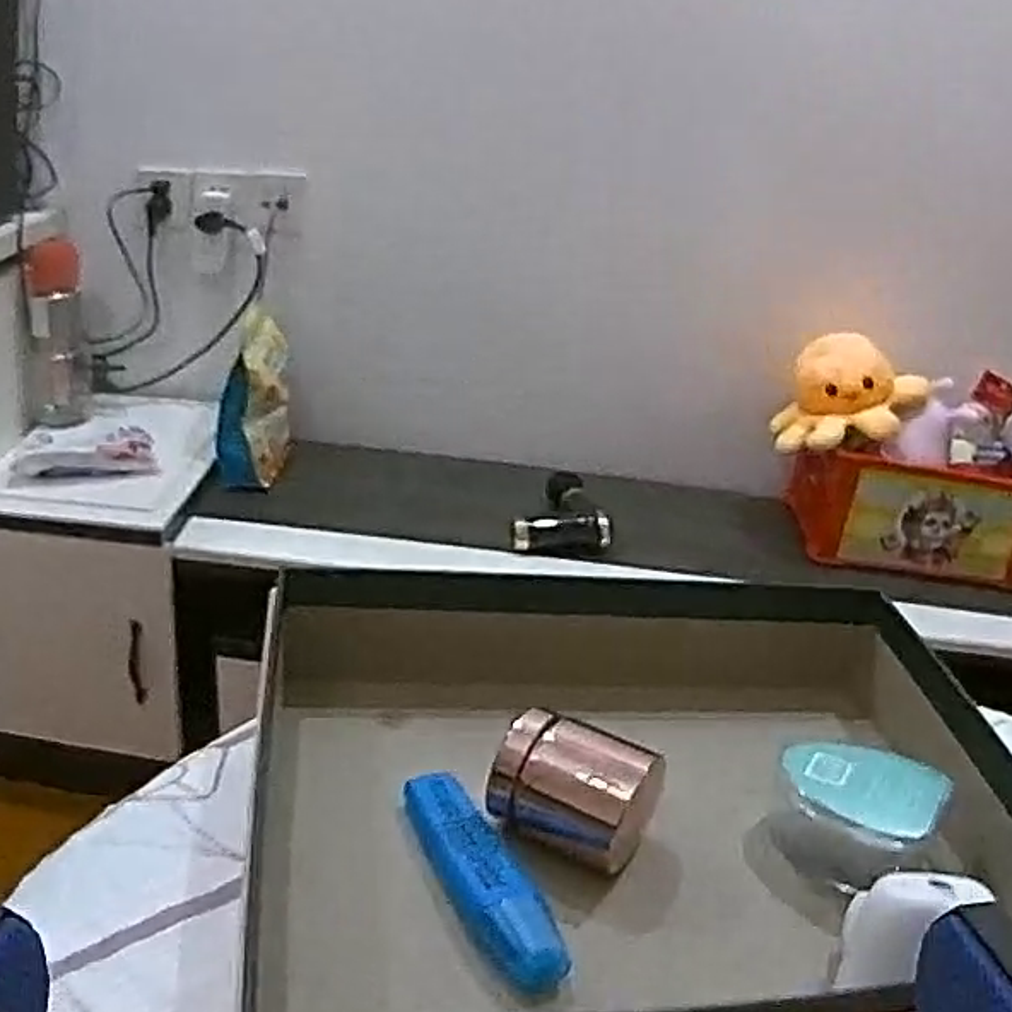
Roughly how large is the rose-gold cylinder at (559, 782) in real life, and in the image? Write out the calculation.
Actual size ≈ 5.6 cm
Endpoints: (498, 756), (647, 820)
Size in pixels = √((647 - 498)² + (820 - 756)²) = 162 px
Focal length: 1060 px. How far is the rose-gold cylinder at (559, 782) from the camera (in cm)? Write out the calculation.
Distance from the camera = focal length · actual size / size in pixels = 1060 · 5.6 / 162 = 36.6 cm
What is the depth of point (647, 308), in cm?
139.3
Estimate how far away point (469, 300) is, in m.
1.406
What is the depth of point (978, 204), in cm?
127.9
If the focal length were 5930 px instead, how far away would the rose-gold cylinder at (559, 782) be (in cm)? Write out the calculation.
Distance from the camera = focal length · actual size / size in pixels = 5930 · 5.6 / 162 = 205.0 cm
